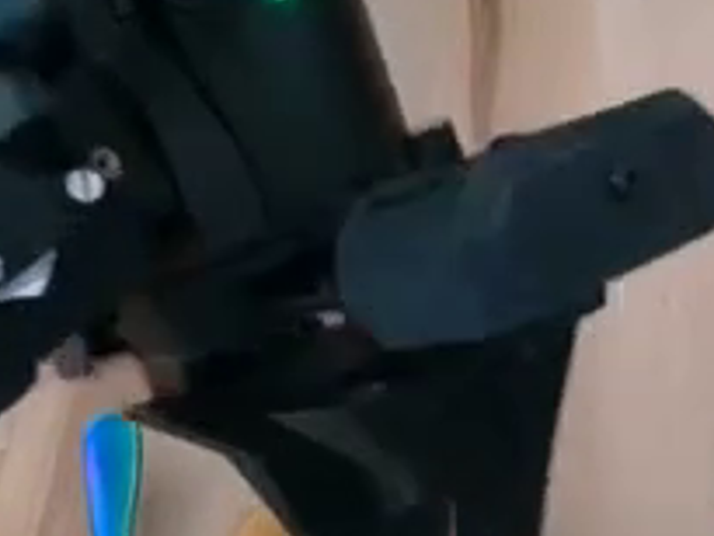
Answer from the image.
<question>How far away does the spot at column 235, row 398 sit from the point where this was shot?
A) 422 millimetres
B) 232 millimetres
C) 127 millimetres</question>
<answer>B</answer>
<question>Where along the depth axis is the spot at column 548, row 50, counting from the camera?
A) 844 millimetres
B) 421 millimetres
C) 1690 millimetres</question>
<answer>B</answer>
<question>what depth is the spot at column 708, row 492 at
A) 1338 millimetres
B) 483 millimetres
C) 804 millimetres
D) 290 millimetres</question>
<answer>D</answer>
<question>How much distance separates the camera from the spot at column 276, row 287?
A) 205 millimetres
B) 99 millimetres</question>
<answer>A</answer>
